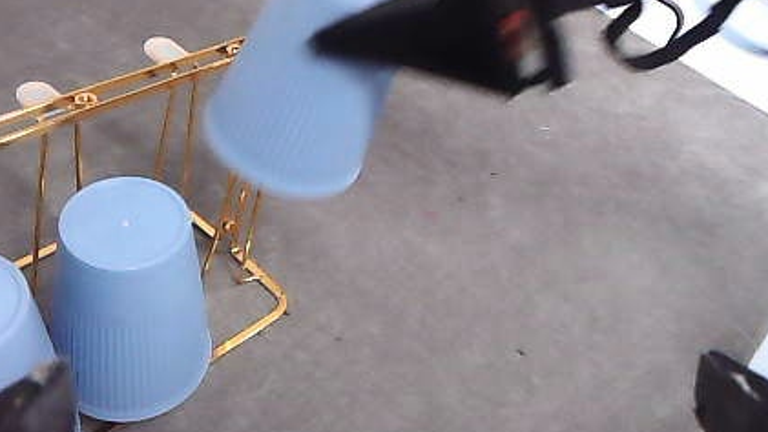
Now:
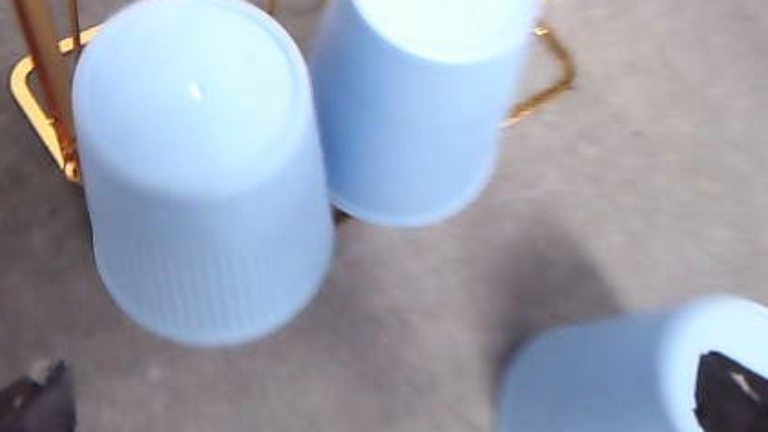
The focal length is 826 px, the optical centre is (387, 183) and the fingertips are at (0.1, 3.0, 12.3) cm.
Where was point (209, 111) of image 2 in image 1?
out of view
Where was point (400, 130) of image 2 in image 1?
[113, 329]
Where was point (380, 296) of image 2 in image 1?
out of view
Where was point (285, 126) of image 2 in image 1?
[13, 314]
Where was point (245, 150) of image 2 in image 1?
out of view
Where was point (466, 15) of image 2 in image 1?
[142, 242]
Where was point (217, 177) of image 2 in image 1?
out of view
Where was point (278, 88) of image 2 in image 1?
[8, 294]
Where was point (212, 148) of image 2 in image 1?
out of view
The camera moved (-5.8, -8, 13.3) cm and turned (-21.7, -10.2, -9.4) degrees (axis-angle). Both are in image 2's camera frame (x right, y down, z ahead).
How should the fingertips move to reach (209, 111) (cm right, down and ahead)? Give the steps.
In image 1: out of view, so can't triangulate
Estimated depth ≈ 20.2 cm
Right of the camera = (x - centre x) * depth / focal length = (209 - 387) * 20.2 / 826 = -4.4 cm
Down from the camera = (y - centre y) * depth / focal length = (111 - 183) * 20.2 / 826 = -1.8 cm
From the fingertips = (right, down, depth) - fingertips = (-4.4, -1.8, 20.2) - (0.1, 3.0, 12.3) = (-4.5, -4.8, 7.9) cm
Would the fingertips close on that exact spot? no
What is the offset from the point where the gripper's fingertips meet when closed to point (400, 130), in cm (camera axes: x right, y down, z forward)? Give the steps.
In image 1: (113, 329)
Lens distortion: small
Corrected for the turn = (113, 329) rotated by (21.7, 10.2, 9.4) degrees = (273, -21)
Shift in y = -21 - 130 = -151 px
Pixels from centre = -21 - 183 = -204 px
Depth = (focal length * move down - pixels from centre * move ahead) / shift = (826 * (-8) - (-204) * 13.3) / (-151) = (-6608 - (-2713.2)) / (-151) = -3894.8 / (-151) = 25.8 cm
Right of the camera = (x - centre x) * depth / focal length = (400 - 387) * 25.8 / 826 = 0.4 cm
Down from the camera = (y - centre y) * depth / focal length = (130 - 183) * 25.8 / 826 = -1.7 cm
From the fingertips = (right, down, depth) - fingertips = (0.4, -1.7, 25.8) - (0.1, 3.0, 12.3) = (0.3, -4.7, 13.5) cm
Would the fingertips close on that exact spot? no
